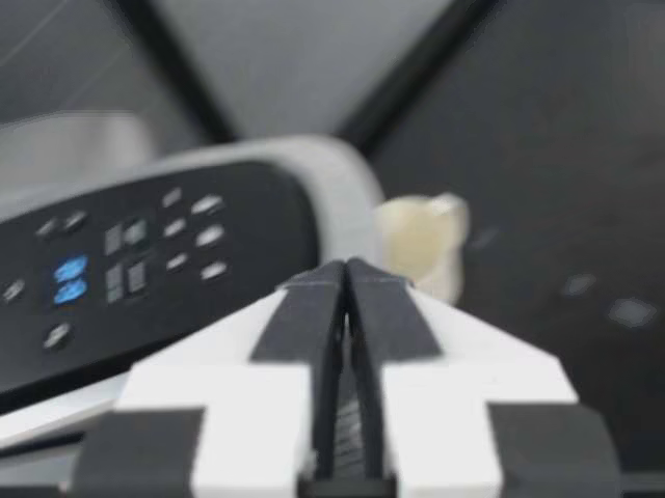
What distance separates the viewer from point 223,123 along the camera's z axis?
486mm

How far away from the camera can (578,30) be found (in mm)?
623

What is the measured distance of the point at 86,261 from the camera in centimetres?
25.3

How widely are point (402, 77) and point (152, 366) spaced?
2.017 ft

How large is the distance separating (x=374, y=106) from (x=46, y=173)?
39.4cm

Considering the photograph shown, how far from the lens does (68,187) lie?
279 millimetres

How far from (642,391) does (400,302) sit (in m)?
0.435

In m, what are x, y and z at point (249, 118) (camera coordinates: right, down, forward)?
(-0.082, -0.102, 0.530)

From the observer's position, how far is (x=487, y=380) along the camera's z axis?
0.217 feet

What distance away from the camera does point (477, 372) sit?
0.222 feet

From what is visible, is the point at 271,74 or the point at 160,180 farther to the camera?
the point at 271,74

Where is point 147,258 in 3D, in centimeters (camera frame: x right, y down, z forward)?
(-7.8, 0.5, 25.0)

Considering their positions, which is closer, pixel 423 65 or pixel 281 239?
pixel 281 239

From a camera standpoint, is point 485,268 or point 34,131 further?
point 485,268

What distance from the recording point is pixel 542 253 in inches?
21.09

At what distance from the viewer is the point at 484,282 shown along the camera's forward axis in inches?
21.23

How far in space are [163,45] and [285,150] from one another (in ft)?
0.602

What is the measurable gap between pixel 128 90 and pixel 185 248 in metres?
0.228

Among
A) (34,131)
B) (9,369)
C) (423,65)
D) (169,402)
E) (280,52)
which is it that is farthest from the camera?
(423,65)

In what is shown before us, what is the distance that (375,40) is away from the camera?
0.604 metres

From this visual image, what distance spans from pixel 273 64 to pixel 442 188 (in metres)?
0.184

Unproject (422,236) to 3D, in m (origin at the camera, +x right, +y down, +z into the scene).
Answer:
(0.051, -0.007, 0.488)

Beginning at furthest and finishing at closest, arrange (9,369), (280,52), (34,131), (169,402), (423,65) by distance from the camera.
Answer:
(423,65) > (280,52) > (34,131) > (9,369) > (169,402)
